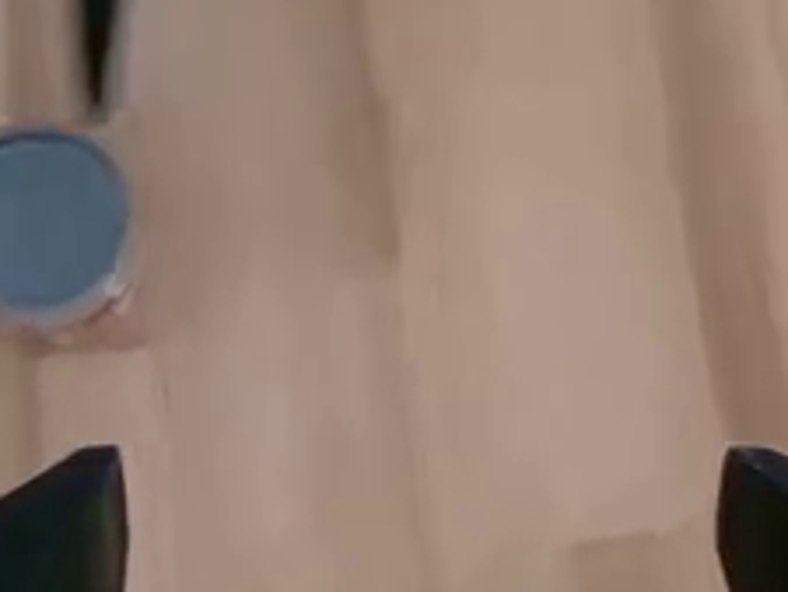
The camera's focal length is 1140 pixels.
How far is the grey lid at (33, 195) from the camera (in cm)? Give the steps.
Physical size ~ 6.0 cm
Edges: (33, 131), (33, 313)
Size in the image = 313 - 131 = 182 px
Depth = focal length * physical size / size in the image = 1140 * 6.0 / 182 = 37.6 cm
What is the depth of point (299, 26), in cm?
44.4
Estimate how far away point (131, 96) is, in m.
0.43
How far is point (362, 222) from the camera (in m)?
0.43
